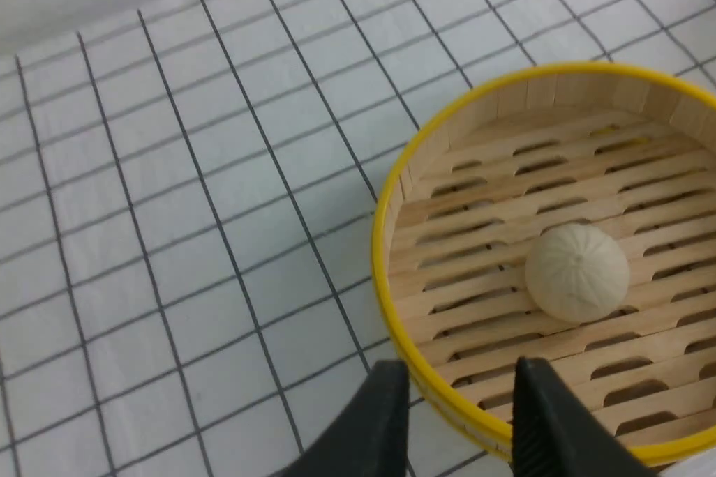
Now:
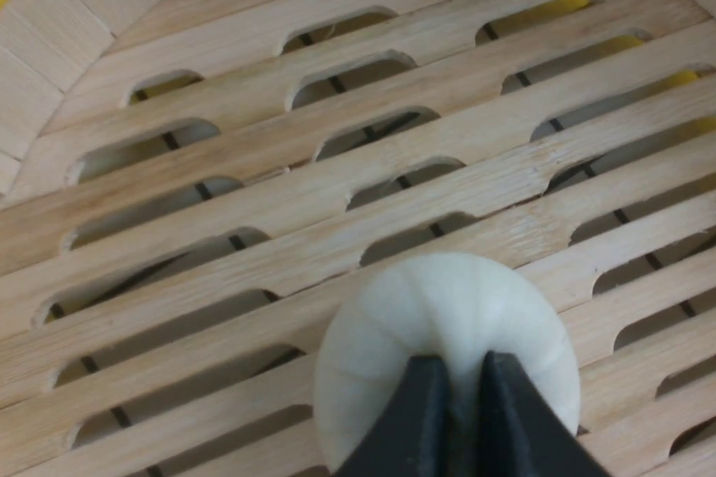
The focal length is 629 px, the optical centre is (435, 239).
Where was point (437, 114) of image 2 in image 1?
[576, 180]
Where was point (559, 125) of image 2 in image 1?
[629, 187]
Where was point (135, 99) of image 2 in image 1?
[454, 169]
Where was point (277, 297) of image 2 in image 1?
[506, 244]
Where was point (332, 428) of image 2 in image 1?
[533, 274]
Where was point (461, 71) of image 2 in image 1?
[587, 164]
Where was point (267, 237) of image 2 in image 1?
[503, 222]
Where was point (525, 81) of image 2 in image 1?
[614, 170]
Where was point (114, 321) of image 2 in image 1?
[442, 247]
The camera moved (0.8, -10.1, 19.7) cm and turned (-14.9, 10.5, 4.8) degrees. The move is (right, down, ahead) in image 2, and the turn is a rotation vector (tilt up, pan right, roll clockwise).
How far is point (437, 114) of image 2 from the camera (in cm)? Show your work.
Same point in image 1: (576, 180)
Lens distortion: small
Without the rotation = (576, 180) rotated by (14.9, -10.5, -4.8) degrees = (450, 3)
Parallax in y = 3 - 114 = -111 px
Pixels from centre = 3 - 239 = -236 px
Depth = (focal length * move down - pixels from centre * move ahead) / parallax = (629 * (-10.1) - (-236) * 19.7) / (-111) = (-6352.9 - (-4649.2)) / (-111) = -1703.7 / (-111) = 15.3 cm
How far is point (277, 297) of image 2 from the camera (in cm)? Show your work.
Same point in image 1: (506, 244)
Lens distortion: small
Without the rotation = (506, 244) rotated by (14.9, -10.5, -4.8) degrees = (383, 76)
Parallax in y = 76 - 297 = -221 px
Pixels from centre = 76 - 239 = -163 px
Depth = (focal length * move down - pixels from centre * move ahead) / parallax = (629 * (-10.1) - (-163) * 19.7) / (-221) = (-6352.9 - (-3211.1)) / (-221) = -3141.8 / (-221) = 14.2 cm
